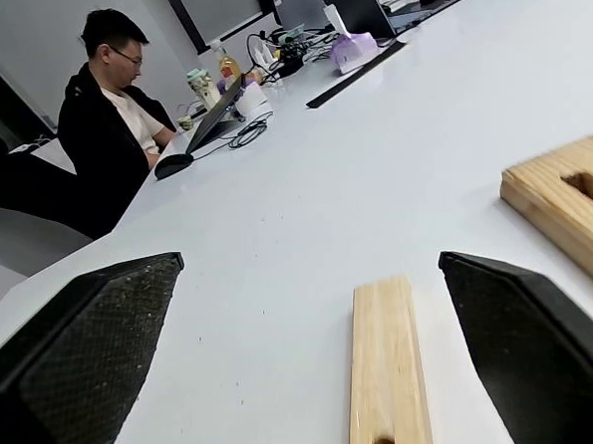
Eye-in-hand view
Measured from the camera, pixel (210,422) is 0.195 meters away.
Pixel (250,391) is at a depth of 0.199 meters.
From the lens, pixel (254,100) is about 0.908 meters away.
